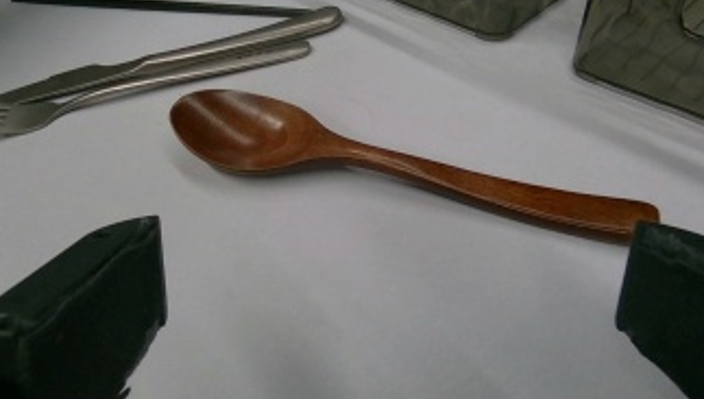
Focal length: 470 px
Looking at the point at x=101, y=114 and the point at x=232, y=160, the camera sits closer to the point at x=232, y=160.
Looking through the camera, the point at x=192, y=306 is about 6.0 inches away.
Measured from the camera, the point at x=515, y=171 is 6.7 inches away.
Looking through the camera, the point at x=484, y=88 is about 8.0 inches away.
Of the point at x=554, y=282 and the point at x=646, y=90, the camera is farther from the point at x=646, y=90.
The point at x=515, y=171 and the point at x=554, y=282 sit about 1.8 inches from each other.
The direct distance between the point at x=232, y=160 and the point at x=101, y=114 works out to 3.7 inches.
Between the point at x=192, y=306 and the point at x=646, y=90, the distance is 7.3 inches.
